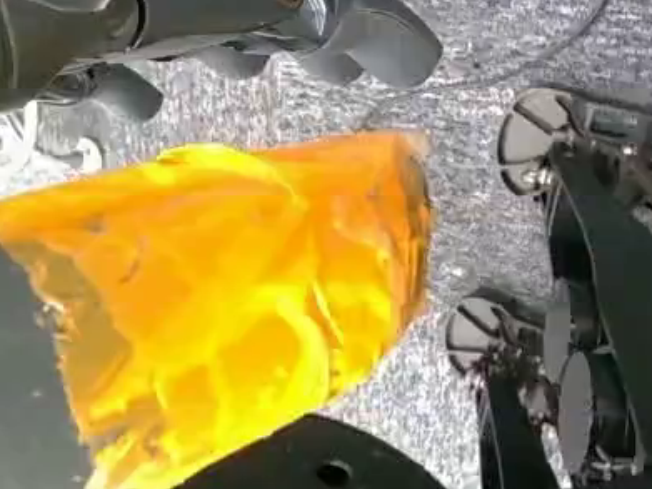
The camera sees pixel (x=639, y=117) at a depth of 59.7 cm.
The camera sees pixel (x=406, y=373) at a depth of 86.5 cm.
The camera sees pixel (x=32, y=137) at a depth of 107.1 cm.
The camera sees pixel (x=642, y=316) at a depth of 37.4 cm.
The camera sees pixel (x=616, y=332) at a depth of 35.9 cm.
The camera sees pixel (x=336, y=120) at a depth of 78.6 cm.
